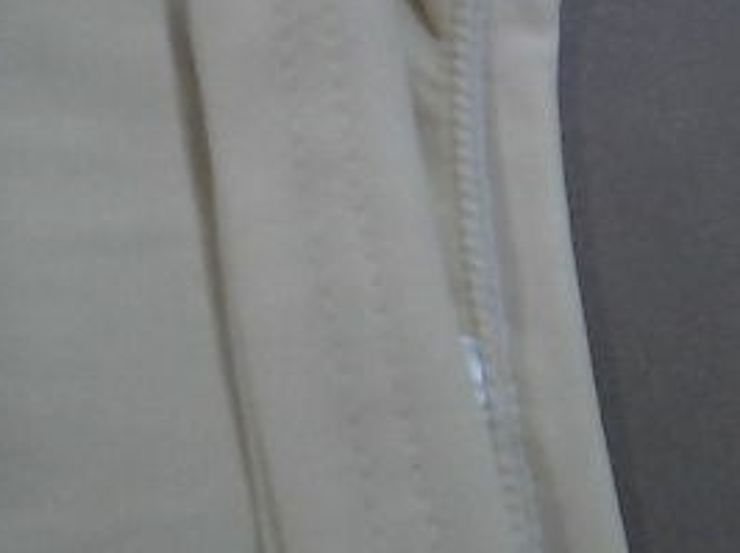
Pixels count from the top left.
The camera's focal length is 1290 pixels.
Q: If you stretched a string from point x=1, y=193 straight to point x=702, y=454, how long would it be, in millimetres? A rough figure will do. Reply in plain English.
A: The actual distance between point x=1, y=193 and point x=702, y=454 is close to 102 mm.
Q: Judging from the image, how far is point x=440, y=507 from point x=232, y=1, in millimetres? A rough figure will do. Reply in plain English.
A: The straight-line distance between point x=440, y=507 and point x=232, y=1 is 75 mm.
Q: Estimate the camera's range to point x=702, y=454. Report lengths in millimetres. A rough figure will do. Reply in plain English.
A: By my estimate, point x=702, y=454 is 180 mm from the camera.
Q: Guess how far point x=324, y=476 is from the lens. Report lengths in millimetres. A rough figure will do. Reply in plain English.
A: The estimated depth of point x=324, y=476 from the camera is 169 mm.
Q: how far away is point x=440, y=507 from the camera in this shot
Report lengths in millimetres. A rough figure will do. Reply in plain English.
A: From the lens, point x=440, y=507 is about 171 mm away.
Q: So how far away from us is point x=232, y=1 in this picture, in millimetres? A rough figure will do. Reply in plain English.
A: Relative to the camera, point x=232, y=1 sits at a depth of 180 mm.
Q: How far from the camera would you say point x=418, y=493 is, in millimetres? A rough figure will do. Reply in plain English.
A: The depth of point x=418, y=493 is 170 mm.
